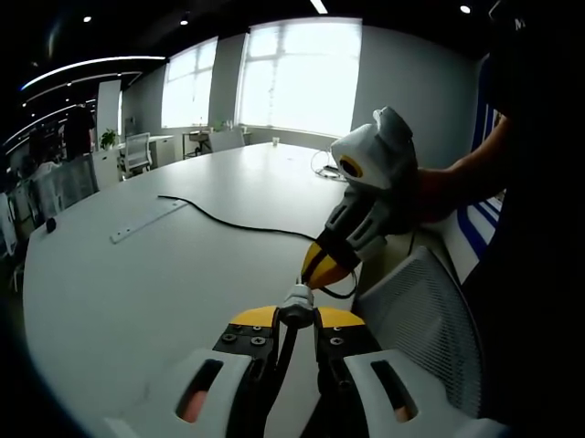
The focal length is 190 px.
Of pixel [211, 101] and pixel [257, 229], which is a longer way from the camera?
pixel [211, 101]
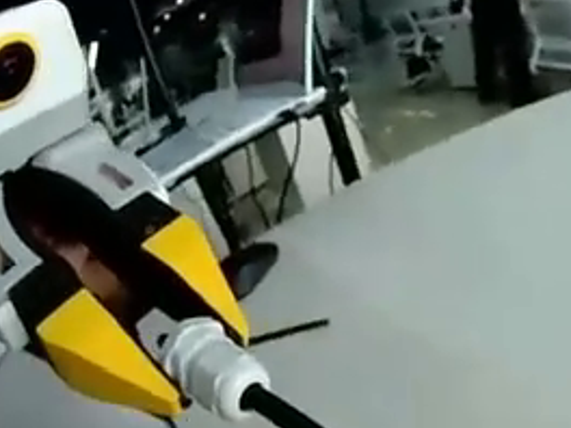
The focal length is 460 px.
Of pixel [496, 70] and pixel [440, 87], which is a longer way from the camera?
pixel [440, 87]
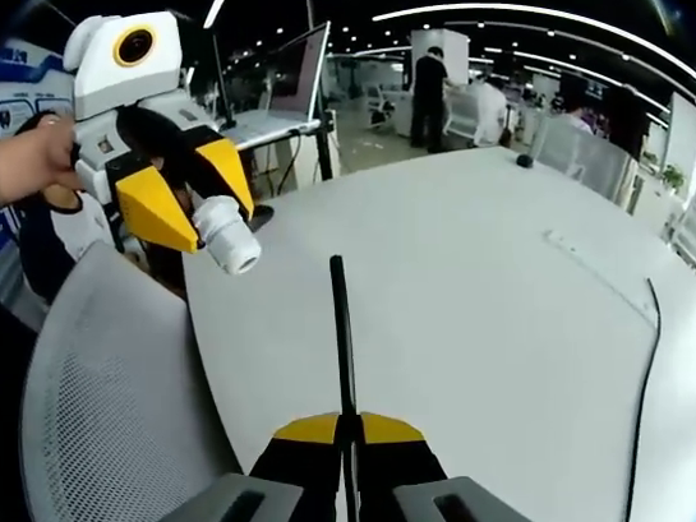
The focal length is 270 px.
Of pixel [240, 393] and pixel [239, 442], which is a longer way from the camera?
pixel [240, 393]
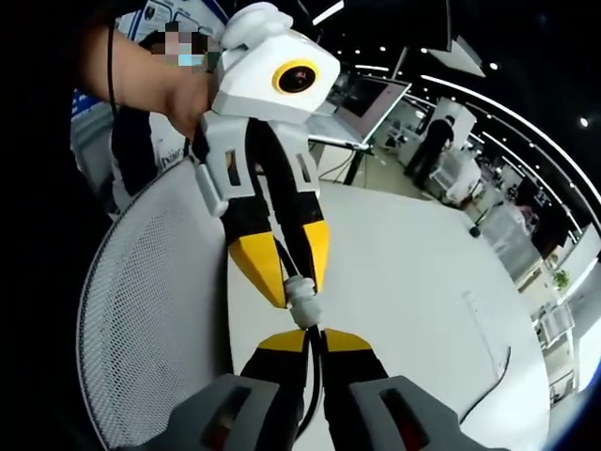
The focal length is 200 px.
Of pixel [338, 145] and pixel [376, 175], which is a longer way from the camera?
pixel [376, 175]
